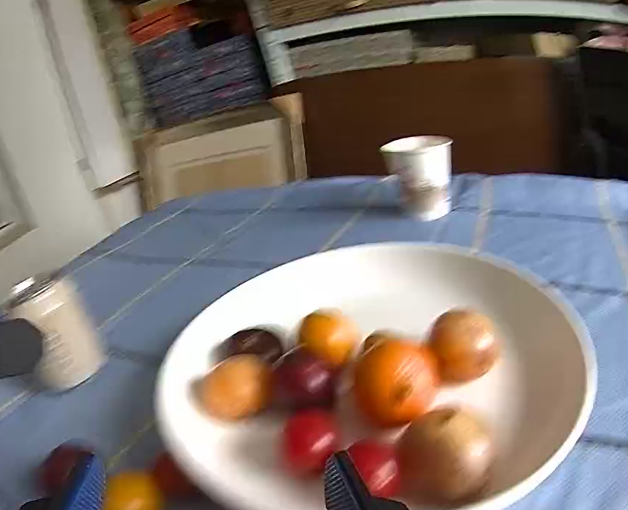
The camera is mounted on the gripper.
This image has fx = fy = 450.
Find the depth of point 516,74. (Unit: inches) 43.0 inches.
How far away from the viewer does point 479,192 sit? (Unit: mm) 545 millimeters.
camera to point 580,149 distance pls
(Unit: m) 1.055 meters.
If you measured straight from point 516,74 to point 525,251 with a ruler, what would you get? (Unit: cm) 93.0 centimeters.
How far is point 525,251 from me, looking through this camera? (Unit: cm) 40.3 centimeters.
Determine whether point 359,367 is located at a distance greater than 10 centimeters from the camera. Yes.
